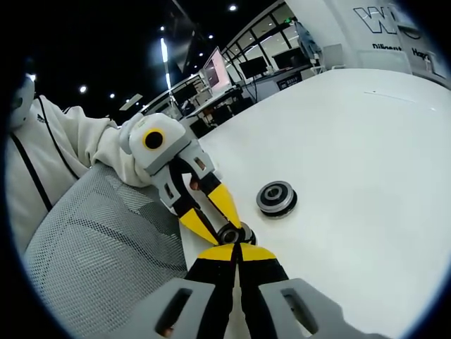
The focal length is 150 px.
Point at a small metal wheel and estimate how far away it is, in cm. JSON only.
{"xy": [277, 198], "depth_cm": 14.8}
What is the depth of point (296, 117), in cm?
32.6
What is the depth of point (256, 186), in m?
0.21
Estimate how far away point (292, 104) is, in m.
0.42
